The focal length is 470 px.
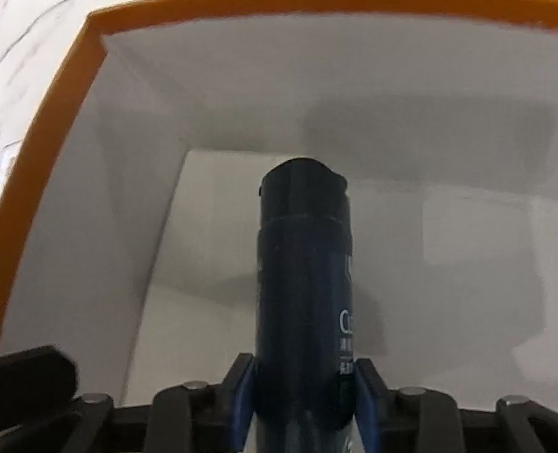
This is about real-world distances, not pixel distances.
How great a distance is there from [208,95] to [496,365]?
0.161 meters

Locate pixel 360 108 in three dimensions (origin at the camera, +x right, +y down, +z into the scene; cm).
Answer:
(2.9, -4.3, 16.5)

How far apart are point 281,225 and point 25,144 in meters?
0.087

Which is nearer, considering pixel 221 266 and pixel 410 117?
pixel 410 117

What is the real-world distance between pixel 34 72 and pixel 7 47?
8.9 cm

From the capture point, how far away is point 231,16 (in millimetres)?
137

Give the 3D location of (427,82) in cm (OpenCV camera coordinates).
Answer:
(4.7, -4.7, 14.1)

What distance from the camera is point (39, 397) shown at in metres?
0.093

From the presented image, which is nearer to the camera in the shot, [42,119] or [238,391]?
[238,391]

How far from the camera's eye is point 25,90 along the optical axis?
346 mm

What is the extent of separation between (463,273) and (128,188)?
0.480 feet

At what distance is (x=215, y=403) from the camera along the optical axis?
0.322 feet

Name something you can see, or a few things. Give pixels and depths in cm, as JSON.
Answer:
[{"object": "dark shampoo bottle", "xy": [304, 286], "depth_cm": 13.3}]

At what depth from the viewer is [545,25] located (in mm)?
105

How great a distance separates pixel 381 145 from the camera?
18.5 cm

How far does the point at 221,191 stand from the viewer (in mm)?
214

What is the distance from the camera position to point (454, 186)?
20.0 cm

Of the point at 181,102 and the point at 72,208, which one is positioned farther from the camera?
the point at 181,102
